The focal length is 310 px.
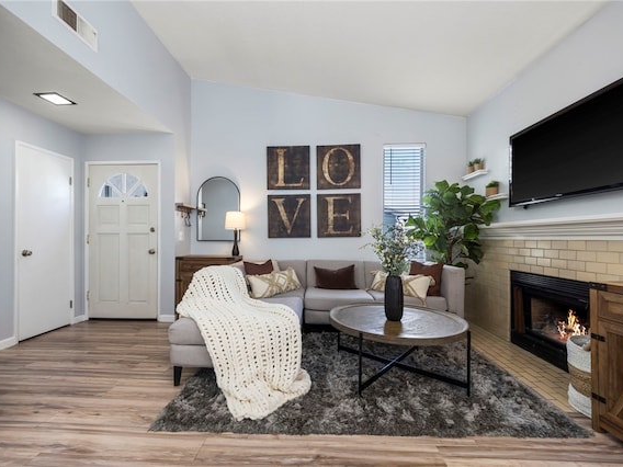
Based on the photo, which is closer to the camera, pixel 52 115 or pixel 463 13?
pixel 463 13

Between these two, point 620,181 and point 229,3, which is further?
point 229,3

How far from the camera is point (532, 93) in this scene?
299cm

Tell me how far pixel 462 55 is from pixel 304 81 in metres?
1.81

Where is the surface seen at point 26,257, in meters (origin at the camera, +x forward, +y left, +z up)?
(3.17, 2.94, -0.24)

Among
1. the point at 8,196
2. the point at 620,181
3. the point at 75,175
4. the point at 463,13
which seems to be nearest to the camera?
the point at 620,181

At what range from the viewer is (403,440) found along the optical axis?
5.37 feet

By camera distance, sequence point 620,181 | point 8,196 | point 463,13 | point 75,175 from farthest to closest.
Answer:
point 75,175 → point 8,196 → point 463,13 → point 620,181

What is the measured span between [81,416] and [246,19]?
334 cm

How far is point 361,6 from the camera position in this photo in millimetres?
2535

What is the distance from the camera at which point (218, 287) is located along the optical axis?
8.60ft

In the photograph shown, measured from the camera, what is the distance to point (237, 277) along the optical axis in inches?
113

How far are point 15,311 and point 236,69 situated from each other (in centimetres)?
357

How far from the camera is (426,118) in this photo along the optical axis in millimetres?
4318

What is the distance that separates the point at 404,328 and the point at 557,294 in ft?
4.88

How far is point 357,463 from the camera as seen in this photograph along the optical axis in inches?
57.7

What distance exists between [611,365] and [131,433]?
2539 mm

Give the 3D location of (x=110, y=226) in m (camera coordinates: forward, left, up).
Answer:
(3.95, 2.58, 0.09)

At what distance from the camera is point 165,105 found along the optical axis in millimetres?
3632

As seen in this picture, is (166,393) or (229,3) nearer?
(166,393)

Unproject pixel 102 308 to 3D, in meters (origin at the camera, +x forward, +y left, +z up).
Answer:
(3.96, 2.68, -0.96)

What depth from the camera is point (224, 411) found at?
1.86 meters

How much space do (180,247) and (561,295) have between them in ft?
13.2
